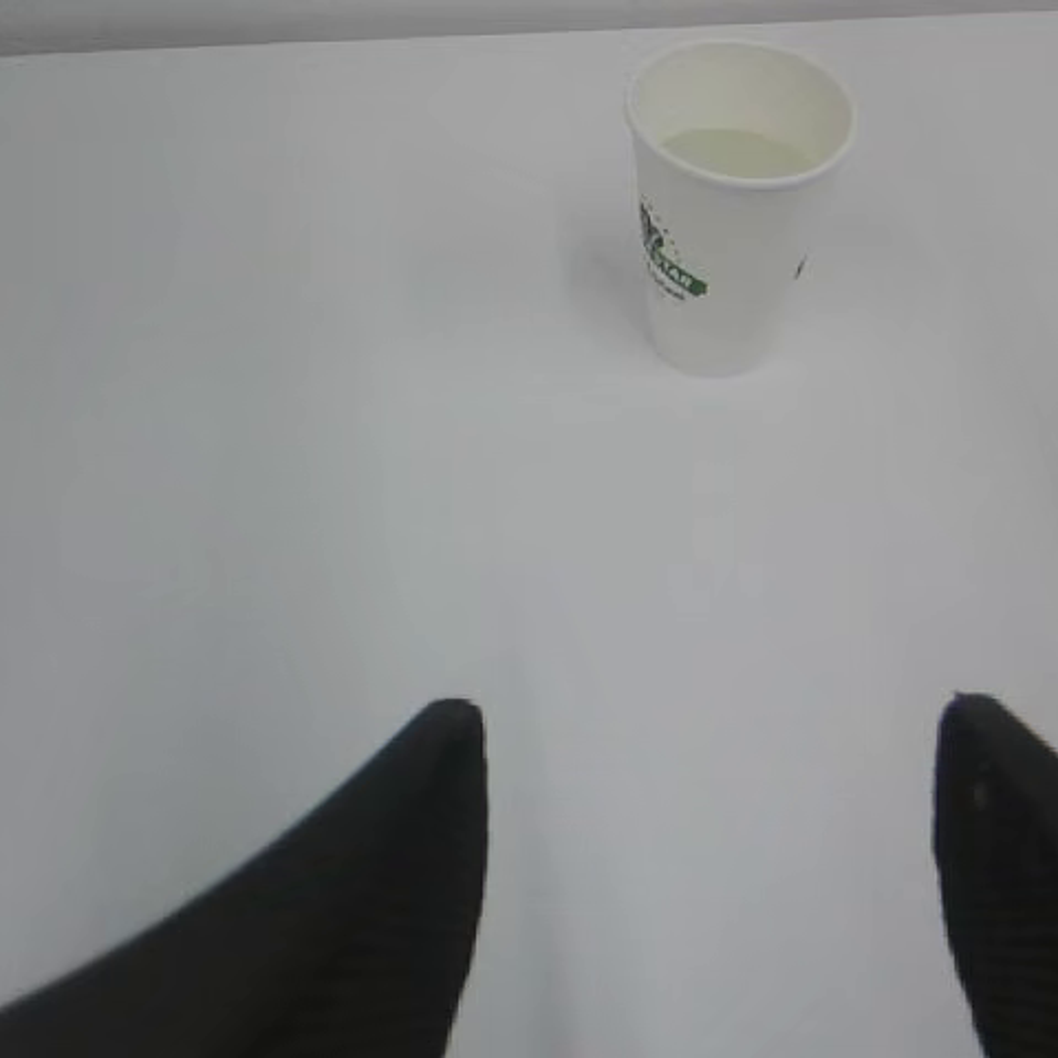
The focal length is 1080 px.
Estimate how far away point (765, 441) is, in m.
0.46
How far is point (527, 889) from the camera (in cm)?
34.0
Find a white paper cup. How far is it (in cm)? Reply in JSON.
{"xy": [737, 203], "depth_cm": 38.3}
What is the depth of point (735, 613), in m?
0.41
